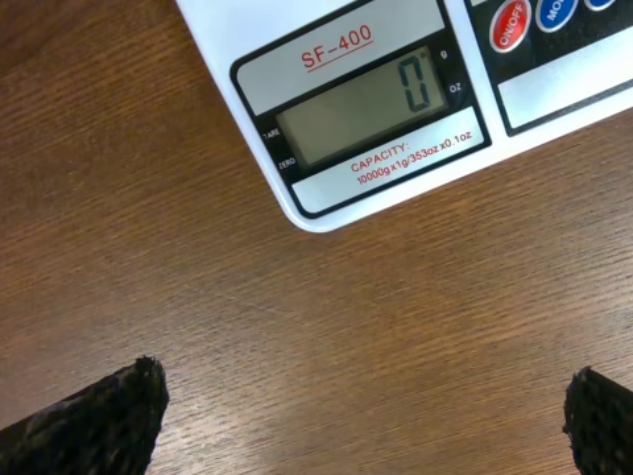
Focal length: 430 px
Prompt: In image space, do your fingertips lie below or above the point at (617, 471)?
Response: above

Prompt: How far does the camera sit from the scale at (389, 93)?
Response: 135mm

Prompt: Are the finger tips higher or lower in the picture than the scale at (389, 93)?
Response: lower

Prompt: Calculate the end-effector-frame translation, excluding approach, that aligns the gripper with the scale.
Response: right 6mm and up 54mm

